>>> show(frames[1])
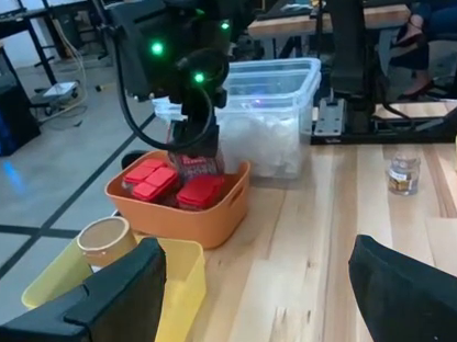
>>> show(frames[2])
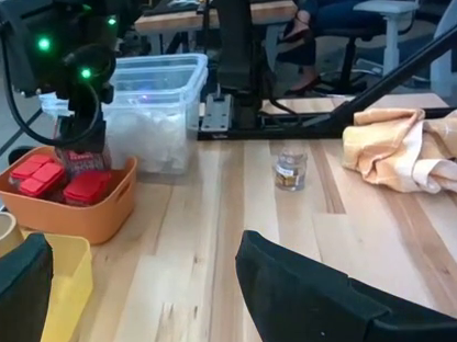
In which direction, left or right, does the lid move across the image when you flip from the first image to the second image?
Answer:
left
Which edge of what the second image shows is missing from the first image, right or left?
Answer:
right
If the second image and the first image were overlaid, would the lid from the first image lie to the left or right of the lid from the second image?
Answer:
right
